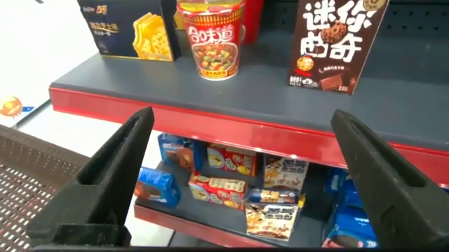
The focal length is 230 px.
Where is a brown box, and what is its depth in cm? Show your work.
Pixel: (333, 42)
Endpoints: (294, 36), (370, 47)
Span in pixels = √((370 - 294)² + (47 - 36)²) = 77 px
True span ≈ 8.7 cm
Depth = focal length · true span / span in pixels = 230 · 8.7 / 77 = 26.0 cm
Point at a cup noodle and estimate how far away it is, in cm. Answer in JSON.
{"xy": [212, 38], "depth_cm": 30.1}
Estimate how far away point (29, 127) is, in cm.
140.2
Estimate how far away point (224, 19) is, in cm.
28.7
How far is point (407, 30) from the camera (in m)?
0.43
